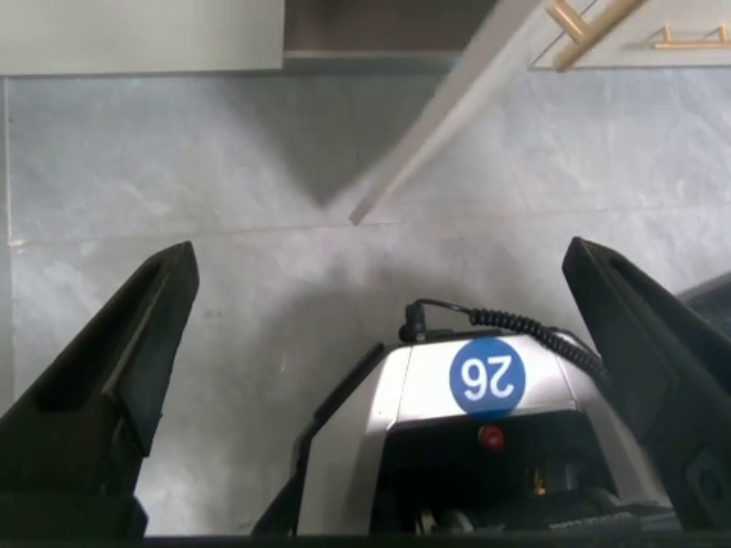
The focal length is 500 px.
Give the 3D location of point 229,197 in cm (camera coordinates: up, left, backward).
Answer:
(13.1, 23.3, -83.7)

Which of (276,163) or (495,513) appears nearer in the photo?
(495,513)

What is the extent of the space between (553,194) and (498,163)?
120 millimetres

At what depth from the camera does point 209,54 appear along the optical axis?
2.275ft

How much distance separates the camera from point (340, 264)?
0.865 meters

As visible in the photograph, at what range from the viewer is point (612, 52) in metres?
0.807

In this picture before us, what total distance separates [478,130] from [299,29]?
368 mm

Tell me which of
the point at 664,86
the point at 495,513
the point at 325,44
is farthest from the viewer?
the point at 664,86

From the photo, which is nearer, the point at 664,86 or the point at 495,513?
the point at 495,513

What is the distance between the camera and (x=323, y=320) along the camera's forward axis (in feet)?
2.812

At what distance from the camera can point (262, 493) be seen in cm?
83.6

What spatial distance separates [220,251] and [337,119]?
0.308 meters

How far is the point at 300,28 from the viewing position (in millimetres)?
745

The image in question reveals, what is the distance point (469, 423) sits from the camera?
594 millimetres

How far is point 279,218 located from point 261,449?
1.302 ft

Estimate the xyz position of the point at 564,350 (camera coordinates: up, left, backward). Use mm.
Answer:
(-92, -238, -605)

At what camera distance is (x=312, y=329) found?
854mm

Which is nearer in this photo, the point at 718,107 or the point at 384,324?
the point at 384,324

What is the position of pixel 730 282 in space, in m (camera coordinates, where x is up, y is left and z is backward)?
(-0.016, -0.681, -0.947)

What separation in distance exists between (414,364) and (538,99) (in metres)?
0.619

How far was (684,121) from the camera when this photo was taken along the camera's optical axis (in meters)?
0.995

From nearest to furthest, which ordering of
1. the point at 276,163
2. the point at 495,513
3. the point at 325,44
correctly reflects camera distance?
the point at 495,513 → the point at 325,44 → the point at 276,163

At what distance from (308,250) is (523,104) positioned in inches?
19.13
